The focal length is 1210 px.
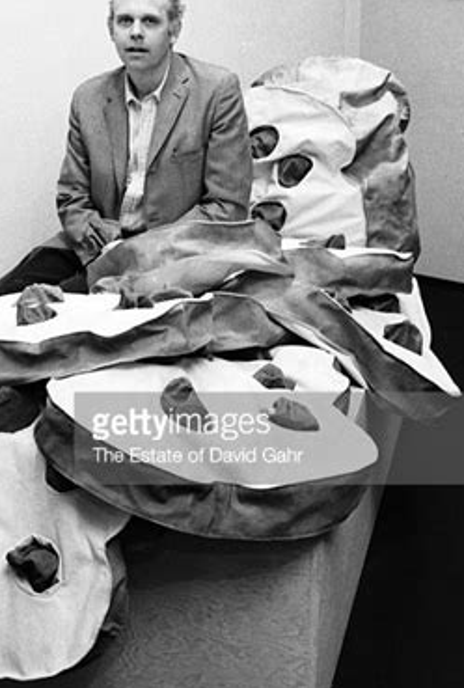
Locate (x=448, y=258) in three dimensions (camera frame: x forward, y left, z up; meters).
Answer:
(4.74, -0.84, 0.34)

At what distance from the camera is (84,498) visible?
193cm

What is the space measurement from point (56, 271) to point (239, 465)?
116 cm

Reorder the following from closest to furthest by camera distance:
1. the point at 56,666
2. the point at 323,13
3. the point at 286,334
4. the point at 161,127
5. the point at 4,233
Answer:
1. the point at 56,666
2. the point at 286,334
3. the point at 161,127
4. the point at 4,233
5. the point at 323,13

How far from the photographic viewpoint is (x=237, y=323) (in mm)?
2147

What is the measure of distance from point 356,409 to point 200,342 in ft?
1.15

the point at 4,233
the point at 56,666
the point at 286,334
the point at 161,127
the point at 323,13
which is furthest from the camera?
the point at 323,13

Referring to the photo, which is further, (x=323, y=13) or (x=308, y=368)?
(x=323, y=13)

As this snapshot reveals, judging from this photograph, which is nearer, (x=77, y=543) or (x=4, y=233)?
(x=77, y=543)

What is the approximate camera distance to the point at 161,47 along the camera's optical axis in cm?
278

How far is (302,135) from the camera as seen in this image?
10.5 ft

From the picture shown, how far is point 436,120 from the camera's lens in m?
4.63

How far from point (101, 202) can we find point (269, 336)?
3.22 ft

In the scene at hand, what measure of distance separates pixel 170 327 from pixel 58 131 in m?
1.66

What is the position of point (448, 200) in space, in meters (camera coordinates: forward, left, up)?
(4.68, -0.83, 0.55)

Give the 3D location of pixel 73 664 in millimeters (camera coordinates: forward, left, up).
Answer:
(1886, 243, -486)

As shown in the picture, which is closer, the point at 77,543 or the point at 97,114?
the point at 77,543

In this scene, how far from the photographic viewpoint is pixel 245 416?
1947 millimetres

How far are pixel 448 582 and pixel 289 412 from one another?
84cm

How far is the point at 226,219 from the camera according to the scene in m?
2.97

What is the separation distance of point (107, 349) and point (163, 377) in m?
0.11

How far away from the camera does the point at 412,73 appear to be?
4.66m

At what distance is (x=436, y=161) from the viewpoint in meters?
4.67
